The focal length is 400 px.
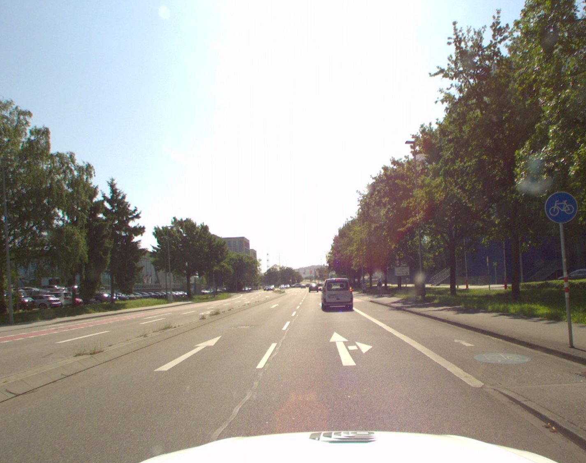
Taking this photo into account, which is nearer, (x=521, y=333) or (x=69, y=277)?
(x=521, y=333)

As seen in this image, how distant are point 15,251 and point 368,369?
101 ft

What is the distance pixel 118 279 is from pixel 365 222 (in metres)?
33.4

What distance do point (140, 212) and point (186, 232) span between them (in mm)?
22477

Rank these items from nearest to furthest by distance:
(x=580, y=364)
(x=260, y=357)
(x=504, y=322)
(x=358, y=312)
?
1. (x=580, y=364)
2. (x=260, y=357)
3. (x=504, y=322)
4. (x=358, y=312)

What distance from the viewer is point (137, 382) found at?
251 inches

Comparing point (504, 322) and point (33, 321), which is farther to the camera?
point (33, 321)

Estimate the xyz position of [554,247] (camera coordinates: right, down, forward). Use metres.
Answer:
(34.34, 2.01, 48.77)

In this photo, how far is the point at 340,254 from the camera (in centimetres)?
7924

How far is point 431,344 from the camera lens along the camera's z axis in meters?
8.70

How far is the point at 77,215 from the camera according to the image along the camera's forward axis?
33818 mm

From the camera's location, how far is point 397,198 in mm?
27479

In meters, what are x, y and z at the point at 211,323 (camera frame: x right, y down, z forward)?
(-3.18, 3.70, 16.17)

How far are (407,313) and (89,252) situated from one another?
2967 centimetres

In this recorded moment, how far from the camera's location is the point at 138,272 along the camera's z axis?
4674 centimetres

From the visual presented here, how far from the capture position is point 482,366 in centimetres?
631

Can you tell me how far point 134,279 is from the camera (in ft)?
151

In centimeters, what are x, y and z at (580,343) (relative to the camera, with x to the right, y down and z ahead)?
(571, 216, 712)

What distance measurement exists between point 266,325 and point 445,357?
8826 mm

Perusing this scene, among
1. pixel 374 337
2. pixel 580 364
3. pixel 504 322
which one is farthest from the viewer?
pixel 504 322

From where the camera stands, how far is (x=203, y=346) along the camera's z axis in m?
10.1

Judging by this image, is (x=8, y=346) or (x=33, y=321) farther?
(x=33, y=321)

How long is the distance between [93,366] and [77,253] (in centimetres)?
2699
